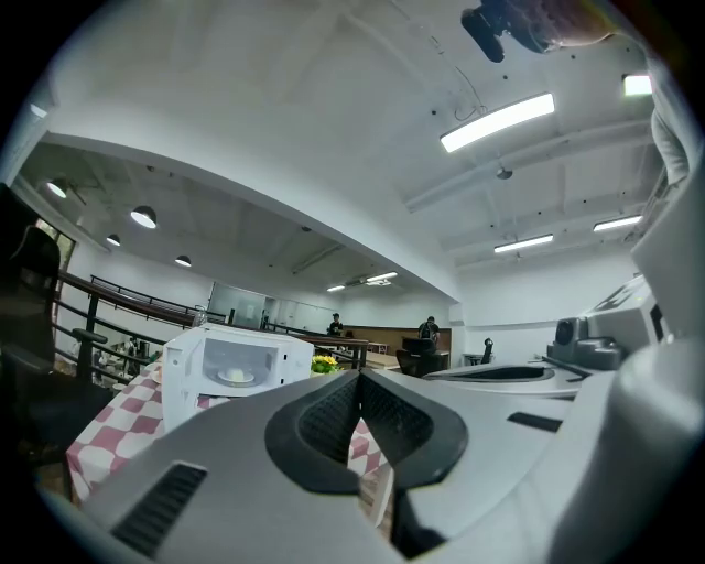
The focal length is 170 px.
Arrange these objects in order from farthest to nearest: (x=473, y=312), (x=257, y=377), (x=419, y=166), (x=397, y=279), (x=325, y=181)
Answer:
(x=397, y=279) > (x=473, y=312) > (x=419, y=166) > (x=325, y=181) > (x=257, y=377)

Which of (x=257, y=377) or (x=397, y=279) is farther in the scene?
(x=397, y=279)

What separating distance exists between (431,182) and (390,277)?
2.995 metres

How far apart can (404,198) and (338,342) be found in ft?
9.244

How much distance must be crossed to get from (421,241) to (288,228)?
10.410 ft

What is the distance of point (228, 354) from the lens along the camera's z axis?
1.879 ft

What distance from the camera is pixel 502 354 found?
123.58 inches

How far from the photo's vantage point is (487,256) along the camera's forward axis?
12.134 feet

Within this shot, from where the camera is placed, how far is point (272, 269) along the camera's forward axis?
5.805m

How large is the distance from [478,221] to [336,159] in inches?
119.55

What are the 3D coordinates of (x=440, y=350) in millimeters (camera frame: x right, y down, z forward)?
(2489, 1917, 4360)

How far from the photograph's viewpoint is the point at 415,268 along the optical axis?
110.64 inches

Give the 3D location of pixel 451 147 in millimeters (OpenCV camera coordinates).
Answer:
(936, -1342, 1206)

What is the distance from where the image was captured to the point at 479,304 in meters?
3.854

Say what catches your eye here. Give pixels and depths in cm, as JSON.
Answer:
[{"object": "plate", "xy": [246, 379], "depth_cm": 56.4}]

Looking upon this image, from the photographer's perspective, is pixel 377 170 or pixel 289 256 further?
pixel 289 256

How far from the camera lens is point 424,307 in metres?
4.953

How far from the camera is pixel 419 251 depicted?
3.019 metres
